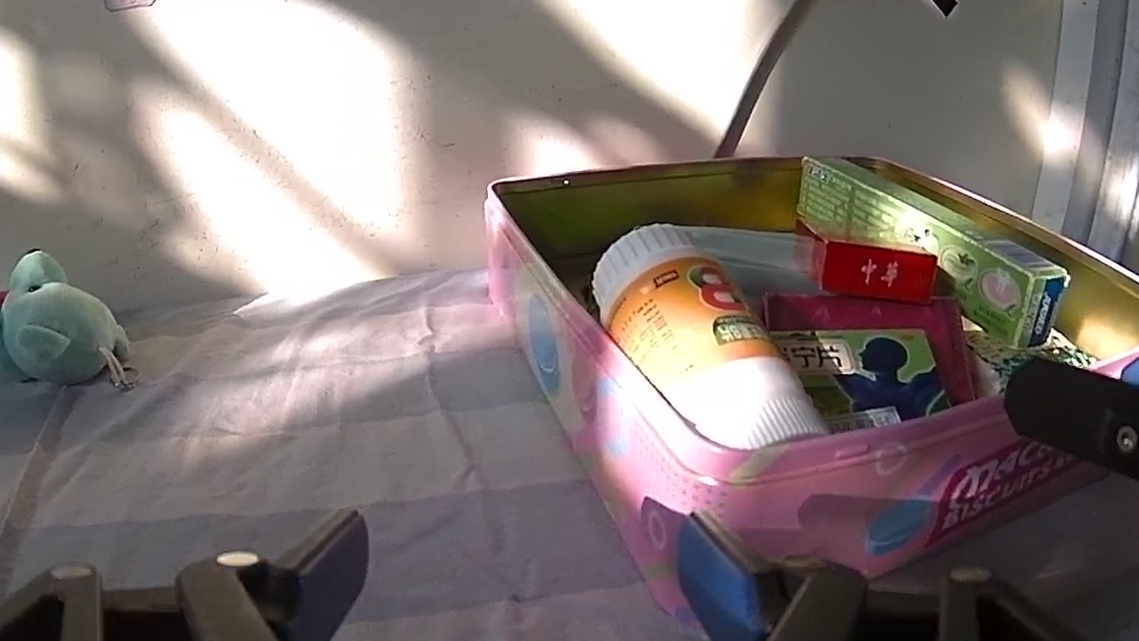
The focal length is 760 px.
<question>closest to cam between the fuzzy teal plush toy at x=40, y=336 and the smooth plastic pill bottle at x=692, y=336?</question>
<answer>the smooth plastic pill bottle</answer>
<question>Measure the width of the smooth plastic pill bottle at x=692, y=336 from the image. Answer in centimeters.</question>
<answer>4.1 centimeters</answer>
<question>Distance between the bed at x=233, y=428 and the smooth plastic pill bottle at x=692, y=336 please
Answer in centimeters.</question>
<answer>22.9 centimeters</answer>
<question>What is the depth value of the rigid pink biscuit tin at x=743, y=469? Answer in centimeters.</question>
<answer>20.8 centimeters</answer>
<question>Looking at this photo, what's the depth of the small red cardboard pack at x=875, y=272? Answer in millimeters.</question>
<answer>318 millimeters</answer>
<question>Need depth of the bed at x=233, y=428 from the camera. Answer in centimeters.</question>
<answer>35.2 centimeters</answer>
